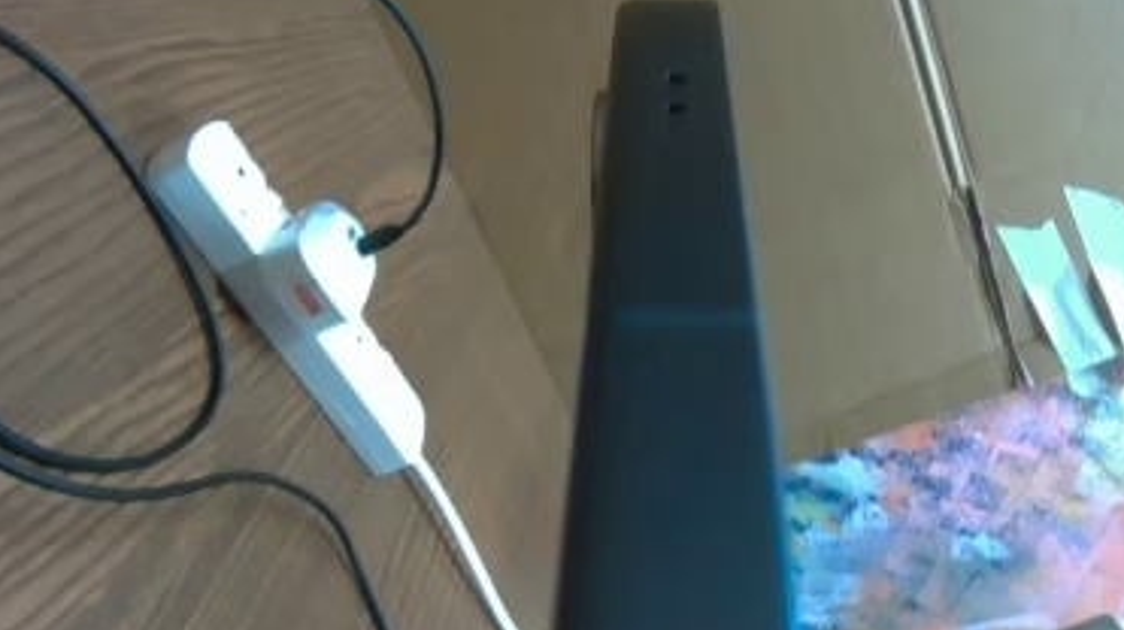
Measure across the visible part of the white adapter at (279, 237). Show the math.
Physical size ≈ 20.0 cm
Edge pixels: (195, 131), (424, 421)
Apparent size = √((424 − 195)² + (421 − 131)²) = 370 px
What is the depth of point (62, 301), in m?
0.371
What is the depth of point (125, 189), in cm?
43.4
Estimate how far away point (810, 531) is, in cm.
110.9
